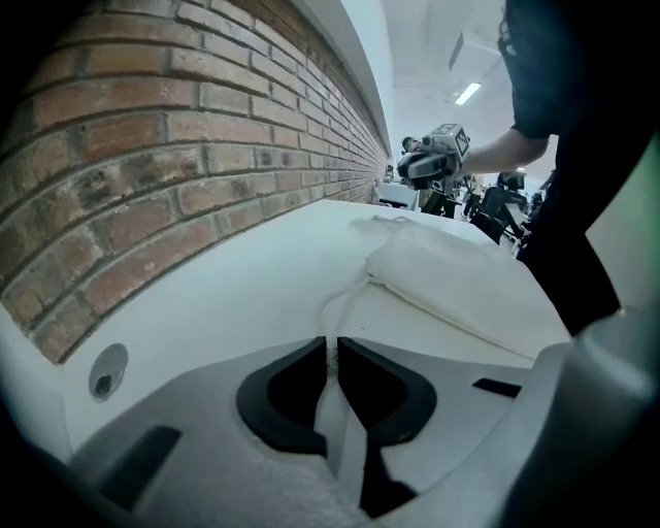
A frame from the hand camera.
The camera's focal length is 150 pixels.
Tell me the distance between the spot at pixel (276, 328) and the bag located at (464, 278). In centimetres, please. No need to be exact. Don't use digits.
twenty-four centimetres
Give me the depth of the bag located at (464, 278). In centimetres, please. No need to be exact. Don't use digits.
eighteen centimetres
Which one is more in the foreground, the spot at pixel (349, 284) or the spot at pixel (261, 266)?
the spot at pixel (349, 284)
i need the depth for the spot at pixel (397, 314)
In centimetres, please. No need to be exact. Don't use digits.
fourteen centimetres
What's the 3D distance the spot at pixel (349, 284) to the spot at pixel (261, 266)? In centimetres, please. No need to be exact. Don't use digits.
twelve centimetres
